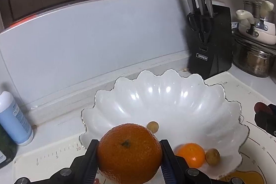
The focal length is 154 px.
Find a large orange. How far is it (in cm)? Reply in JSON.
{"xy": [129, 154], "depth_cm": 8.9}
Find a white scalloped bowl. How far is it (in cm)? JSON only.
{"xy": [181, 94], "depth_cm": 33.7}
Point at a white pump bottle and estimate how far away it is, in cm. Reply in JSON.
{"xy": [9, 114], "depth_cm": 24.1}
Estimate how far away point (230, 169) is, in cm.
15.1
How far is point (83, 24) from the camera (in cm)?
29.7
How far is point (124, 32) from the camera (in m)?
0.352
